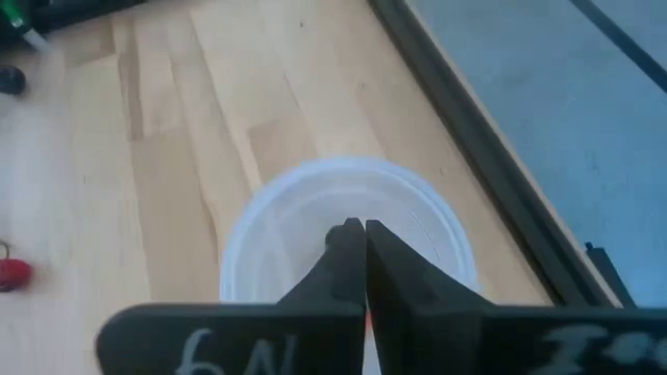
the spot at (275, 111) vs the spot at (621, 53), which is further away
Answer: spot at (621, 53)
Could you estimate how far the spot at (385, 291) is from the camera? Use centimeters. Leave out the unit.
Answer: 7.8
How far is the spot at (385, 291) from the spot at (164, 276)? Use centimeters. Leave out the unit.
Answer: 19.5
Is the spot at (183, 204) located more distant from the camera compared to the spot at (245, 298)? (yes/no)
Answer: yes
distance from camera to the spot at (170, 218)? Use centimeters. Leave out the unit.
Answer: 24.1
